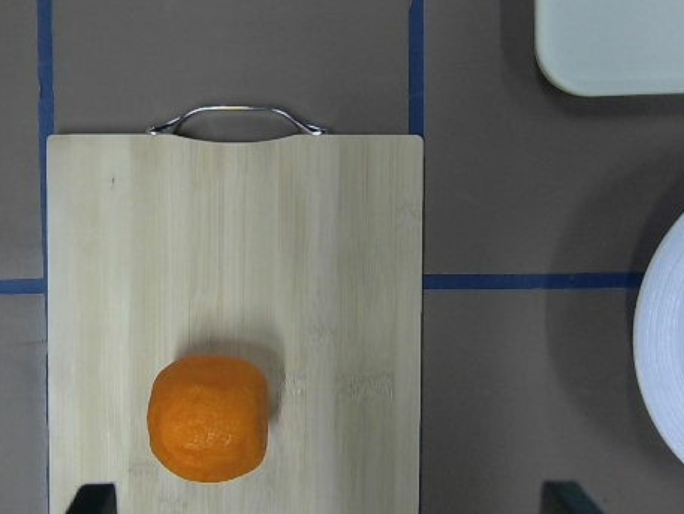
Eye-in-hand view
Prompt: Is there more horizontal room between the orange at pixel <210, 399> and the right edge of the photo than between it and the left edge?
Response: yes

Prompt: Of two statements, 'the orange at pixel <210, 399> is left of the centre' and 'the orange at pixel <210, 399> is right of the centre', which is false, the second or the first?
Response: the second

